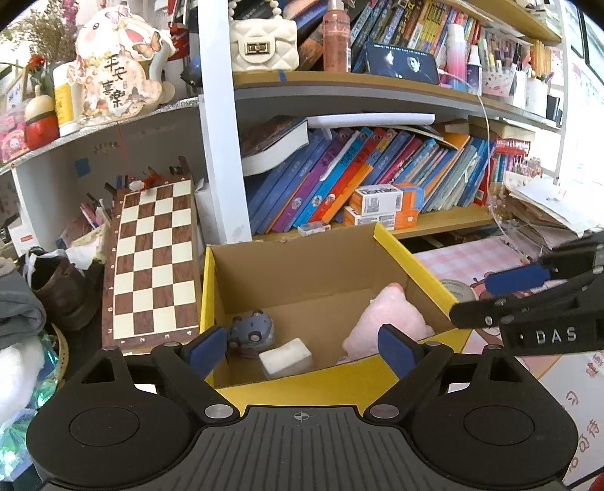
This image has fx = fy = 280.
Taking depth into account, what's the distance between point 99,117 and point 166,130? Approx. 30.1 centimeters.
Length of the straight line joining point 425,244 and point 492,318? Approx. 61.8 centimeters.
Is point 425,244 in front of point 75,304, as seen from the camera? No.
